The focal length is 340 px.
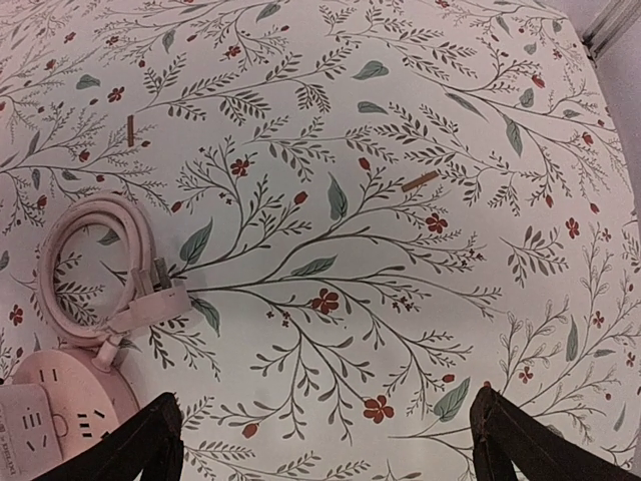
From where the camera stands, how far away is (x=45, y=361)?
15.6 centimetres

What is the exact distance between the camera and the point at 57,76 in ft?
0.803

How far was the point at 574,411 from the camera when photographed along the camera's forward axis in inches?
7.54

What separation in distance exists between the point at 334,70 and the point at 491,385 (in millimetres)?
261

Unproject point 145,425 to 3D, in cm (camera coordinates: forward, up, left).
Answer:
(7.2, -4.9, 4.6)

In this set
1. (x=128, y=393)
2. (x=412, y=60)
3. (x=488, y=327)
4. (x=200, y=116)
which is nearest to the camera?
(x=128, y=393)

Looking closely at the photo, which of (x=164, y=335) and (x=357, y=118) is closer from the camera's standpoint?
(x=164, y=335)

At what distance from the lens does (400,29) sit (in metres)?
0.268

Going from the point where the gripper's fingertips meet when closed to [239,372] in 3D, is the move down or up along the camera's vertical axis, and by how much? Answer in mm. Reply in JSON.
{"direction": "down", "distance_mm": 28}

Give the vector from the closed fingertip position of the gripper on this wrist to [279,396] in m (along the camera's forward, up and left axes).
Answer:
(0.097, -0.042, 0.027)

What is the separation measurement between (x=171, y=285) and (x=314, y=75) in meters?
0.187

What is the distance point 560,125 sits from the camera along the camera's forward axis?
254 mm

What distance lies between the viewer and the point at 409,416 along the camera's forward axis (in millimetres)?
190

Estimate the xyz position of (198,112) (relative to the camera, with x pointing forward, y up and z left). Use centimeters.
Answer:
(23.6, 9.5, 9.3)

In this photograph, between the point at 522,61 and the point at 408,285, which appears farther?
the point at 522,61

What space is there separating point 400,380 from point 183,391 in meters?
0.135

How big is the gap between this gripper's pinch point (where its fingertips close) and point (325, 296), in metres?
0.115

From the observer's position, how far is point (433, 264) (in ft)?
0.706

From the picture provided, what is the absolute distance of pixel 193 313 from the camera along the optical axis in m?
0.200

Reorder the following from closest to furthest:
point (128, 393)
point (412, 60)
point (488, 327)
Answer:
1. point (128, 393)
2. point (488, 327)
3. point (412, 60)

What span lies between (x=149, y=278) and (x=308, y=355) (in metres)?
0.108

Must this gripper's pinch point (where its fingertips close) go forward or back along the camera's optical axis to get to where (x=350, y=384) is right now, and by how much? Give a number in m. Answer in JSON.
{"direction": "forward", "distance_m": 0.101}

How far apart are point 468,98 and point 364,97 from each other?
9.1cm

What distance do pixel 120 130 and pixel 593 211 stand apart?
15.84 inches

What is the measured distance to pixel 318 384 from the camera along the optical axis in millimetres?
194

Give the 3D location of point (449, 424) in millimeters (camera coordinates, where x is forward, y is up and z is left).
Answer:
(189, -121, -83)

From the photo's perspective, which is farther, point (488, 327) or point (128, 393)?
point (488, 327)
